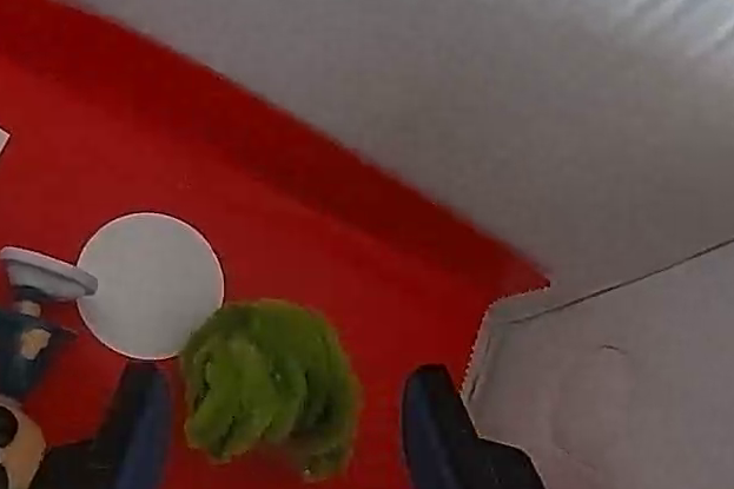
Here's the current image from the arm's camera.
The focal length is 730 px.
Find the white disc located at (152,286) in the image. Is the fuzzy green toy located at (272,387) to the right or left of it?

Right

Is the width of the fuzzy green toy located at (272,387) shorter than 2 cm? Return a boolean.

False

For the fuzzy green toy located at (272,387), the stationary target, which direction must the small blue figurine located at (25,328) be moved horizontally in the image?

Right

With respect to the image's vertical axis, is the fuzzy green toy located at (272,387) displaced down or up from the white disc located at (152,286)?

Down

